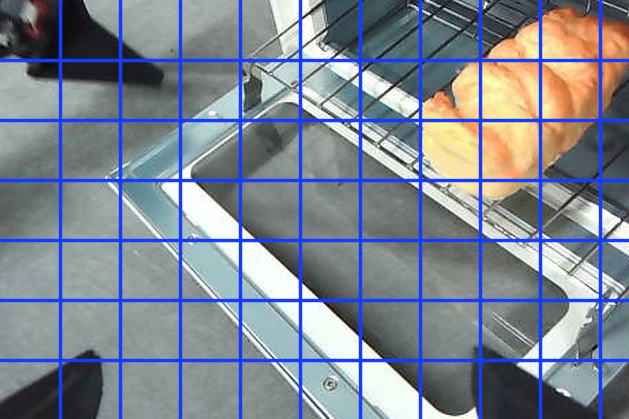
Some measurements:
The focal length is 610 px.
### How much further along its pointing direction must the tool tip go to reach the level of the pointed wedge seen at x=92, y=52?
29.1 centimeters

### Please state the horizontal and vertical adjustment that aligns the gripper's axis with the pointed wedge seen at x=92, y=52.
12.0 centimeters left, 3.2 centimeters up

